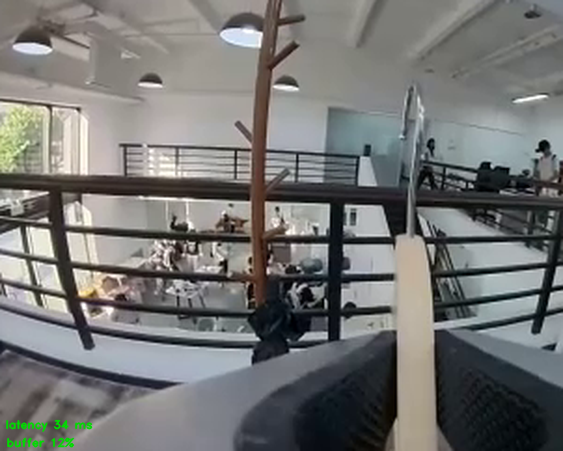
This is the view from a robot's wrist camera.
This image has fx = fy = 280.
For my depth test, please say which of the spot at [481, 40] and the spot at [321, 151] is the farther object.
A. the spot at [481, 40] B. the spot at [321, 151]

B. the spot at [321, 151]

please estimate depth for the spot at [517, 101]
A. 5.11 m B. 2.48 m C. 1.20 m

A. 5.11 m

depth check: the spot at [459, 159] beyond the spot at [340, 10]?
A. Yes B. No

A. Yes

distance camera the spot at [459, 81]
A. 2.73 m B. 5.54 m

B. 5.54 m

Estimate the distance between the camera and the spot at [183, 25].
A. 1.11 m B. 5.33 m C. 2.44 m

B. 5.33 m

